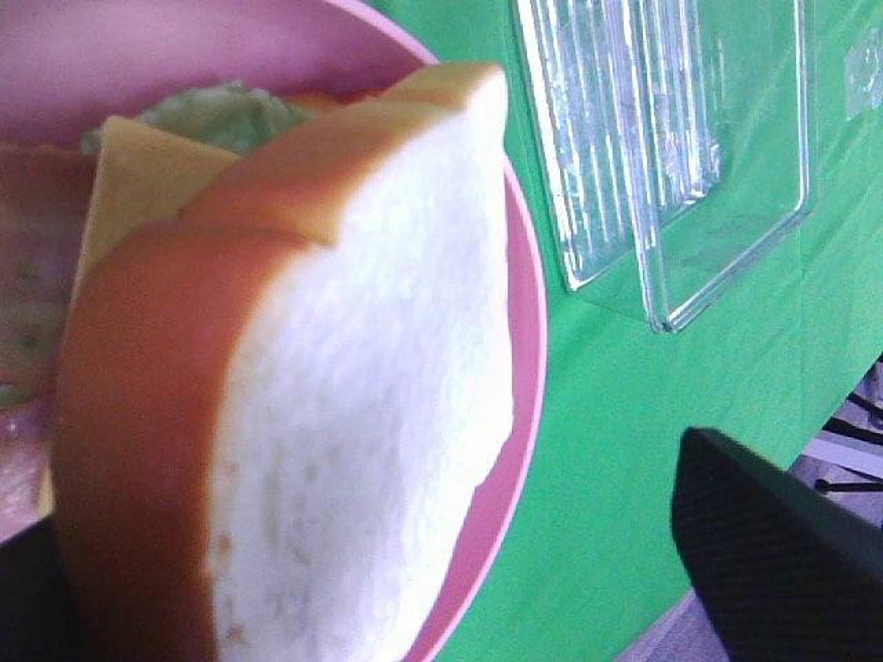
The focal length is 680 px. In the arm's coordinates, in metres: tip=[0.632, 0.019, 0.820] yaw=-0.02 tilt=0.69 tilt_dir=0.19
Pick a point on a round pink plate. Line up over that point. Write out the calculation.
Round pink plate: pixel (84, 61)
Going straight down, the gripper lands at: (228, 353)
Error right in the image ≈ -0.033 m
Error up in the image ≈ 0.071 m
Image right, in the arm's axes = (cos(yaw), sin(yaw)) = (cos(-0.02), sin(-0.02)) = (1.000, -0.020)
Image up, in the arm's axes = (-sin(yaw), cos(yaw)) = (0.020, 1.000)
Move = error right · image right + error up · image up = -0.033 · (1.000, -0.020) + 0.071 · (0.020, 1.000) = (-0.032, 0.072) m
New position = tip + move = (0.632, 0.019) + (-0.032, 0.072) = (0.600, 0.091) m
Length of the move = √((-0.032)² + 0.072²) = 0.079 m
Lined up to begin with (within 0.02 m)? 0.079 ≥ 0.02, so no
